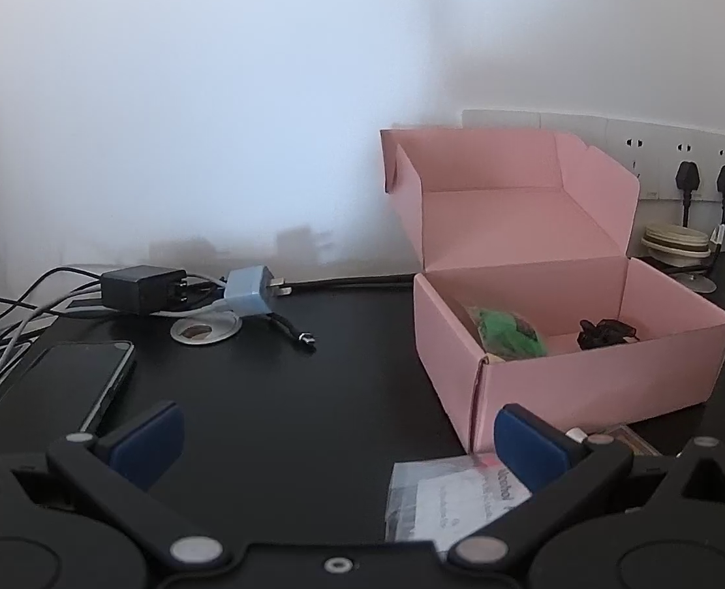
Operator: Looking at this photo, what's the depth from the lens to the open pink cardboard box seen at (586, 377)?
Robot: The open pink cardboard box seen at (586, 377) sits 228 millimetres from the camera.
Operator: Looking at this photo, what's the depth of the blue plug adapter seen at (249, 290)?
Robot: The blue plug adapter seen at (249, 290) sits 360 millimetres from the camera.
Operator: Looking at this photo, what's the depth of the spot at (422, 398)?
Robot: The spot at (422, 398) sits 285 millimetres from the camera.
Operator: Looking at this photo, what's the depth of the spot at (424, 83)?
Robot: The spot at (424, 83) sits 429 millimetres from the camera.
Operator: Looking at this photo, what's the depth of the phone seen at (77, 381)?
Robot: The phone seen at (77, 381) sits 273 millimetres from the camera.
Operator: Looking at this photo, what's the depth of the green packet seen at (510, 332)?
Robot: The green packet seen at (510, 332) sits 289 millimetres from the camera.
